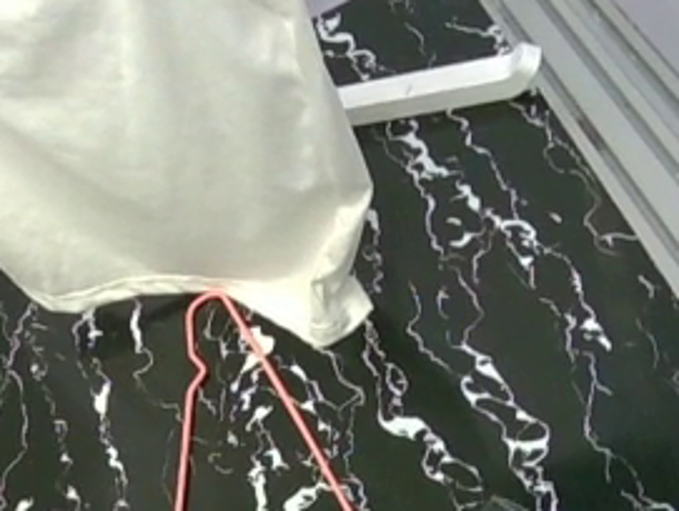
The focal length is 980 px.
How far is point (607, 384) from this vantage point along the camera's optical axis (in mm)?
597

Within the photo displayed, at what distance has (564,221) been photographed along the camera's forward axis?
69.0 cm

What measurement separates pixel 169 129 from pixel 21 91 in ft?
0.305

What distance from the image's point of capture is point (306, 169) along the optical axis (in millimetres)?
613

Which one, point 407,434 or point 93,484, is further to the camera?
point 93,484

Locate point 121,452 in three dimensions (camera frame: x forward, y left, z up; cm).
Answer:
(68.1, 15.6, -14.0)

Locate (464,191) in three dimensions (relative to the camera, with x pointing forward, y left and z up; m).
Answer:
(0.740, -0.087, 0.044)

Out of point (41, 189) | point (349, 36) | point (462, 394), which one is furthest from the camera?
point (349, 36)

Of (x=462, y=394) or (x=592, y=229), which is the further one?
(x=592, y=229)

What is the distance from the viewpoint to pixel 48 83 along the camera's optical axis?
0.590 metres

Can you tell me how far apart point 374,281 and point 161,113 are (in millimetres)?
199

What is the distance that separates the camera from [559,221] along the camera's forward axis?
2.270ft

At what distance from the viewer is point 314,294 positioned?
67.9 cm

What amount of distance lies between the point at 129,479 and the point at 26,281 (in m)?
0.189

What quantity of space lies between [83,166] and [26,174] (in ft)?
0.168

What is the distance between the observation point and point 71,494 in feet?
2.193

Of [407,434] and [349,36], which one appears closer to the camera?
[407,434]

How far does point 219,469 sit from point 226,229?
0.164 metres

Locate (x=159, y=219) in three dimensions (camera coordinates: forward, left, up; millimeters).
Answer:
(679, 125, 25)

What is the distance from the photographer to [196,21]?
20.90 inches

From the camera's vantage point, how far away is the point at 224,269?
71.5cm

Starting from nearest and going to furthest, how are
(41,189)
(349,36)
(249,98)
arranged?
(249,98) → (41,189) → (349,36)

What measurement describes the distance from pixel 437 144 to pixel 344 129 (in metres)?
0.215
